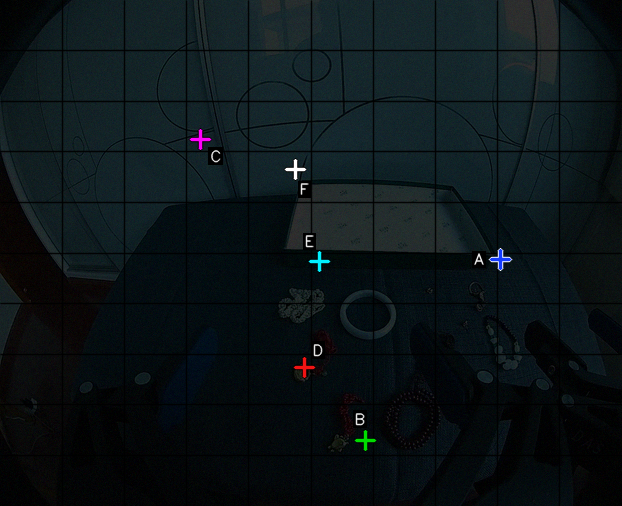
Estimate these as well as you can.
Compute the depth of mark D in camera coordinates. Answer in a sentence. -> The estimated depth of mark D from the camera is 0.242 m.
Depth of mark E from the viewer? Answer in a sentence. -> The depth of mark E is 0.338 m.
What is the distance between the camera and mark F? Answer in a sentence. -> The camera is separated from mark F by 0.497 m.
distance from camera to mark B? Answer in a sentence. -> Mark B appears at a camera distance of 0.183 m.
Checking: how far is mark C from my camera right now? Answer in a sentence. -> Along the camera's viewing axis, mark C is 0.443 m out.
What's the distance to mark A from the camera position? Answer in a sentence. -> Mark A lies at roughly 0.333 m from the camera.
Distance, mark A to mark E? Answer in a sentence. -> The distance separating mark A and mark E is roughly 0.327 m.
